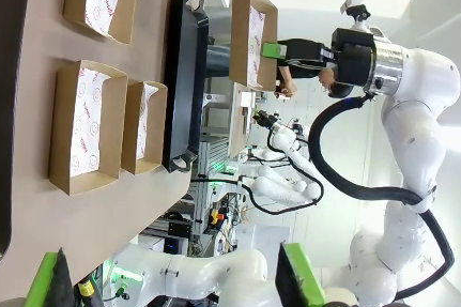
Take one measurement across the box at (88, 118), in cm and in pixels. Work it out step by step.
True span ≈ 15.6 cm
Opposite edges: (82, 192), (93, 63)
Apparent span = √((93 − 82)² + (192 − 63)²) = 129 px
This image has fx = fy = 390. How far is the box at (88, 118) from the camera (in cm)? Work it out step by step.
Depth = focal length × true span / apparent span = 390 × 15.6 / 129 = 47.2 cm
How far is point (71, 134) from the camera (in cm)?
38.8
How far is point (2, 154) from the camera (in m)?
0.290
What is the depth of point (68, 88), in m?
0.393
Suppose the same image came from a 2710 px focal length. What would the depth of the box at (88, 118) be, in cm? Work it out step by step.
Depth = focal length × true span / apparent span = 2710 × 15.6 / 129 = 327.7 cm
